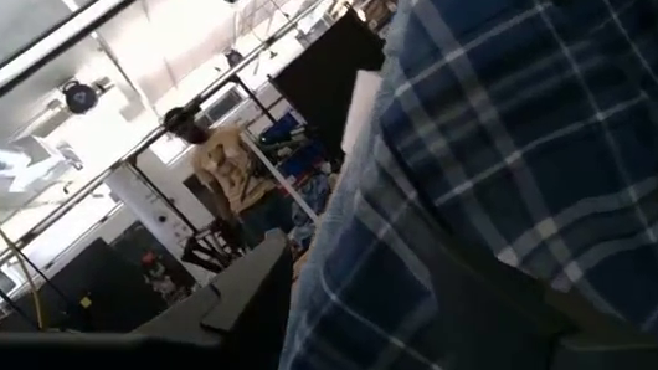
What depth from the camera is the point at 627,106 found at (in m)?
0.125

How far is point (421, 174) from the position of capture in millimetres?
129

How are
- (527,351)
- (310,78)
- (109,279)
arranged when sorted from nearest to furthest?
1. (527,351)
2. (109,279)
3. (310,78)

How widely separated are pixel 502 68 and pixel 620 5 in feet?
0.156

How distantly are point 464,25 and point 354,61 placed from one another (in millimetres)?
3005

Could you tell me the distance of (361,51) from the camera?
9.865 feet

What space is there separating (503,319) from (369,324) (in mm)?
67

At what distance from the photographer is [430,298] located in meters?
0.125

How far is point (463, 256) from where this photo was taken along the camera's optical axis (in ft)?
0.291

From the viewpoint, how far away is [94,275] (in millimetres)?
1472

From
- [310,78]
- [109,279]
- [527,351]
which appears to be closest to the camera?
[527,351]

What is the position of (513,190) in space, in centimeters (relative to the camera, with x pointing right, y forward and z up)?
(5.7, 12.6, -0.2)

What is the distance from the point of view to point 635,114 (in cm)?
12.5

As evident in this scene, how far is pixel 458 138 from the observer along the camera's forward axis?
12.9 centimetres

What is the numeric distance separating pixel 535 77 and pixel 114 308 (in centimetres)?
164.6

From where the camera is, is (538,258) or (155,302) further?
(155,302)

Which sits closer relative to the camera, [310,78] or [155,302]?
[155,302]

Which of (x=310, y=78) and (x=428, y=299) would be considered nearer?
(x=428, y=299)

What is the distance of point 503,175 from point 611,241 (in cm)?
3.7

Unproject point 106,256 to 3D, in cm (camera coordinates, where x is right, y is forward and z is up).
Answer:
(-86.3, 153.0, -27.6)

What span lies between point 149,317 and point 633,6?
5.493 ft

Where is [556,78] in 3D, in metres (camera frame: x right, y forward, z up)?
(0.071, 0.125, 0.033)

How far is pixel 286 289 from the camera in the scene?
0.307 ft
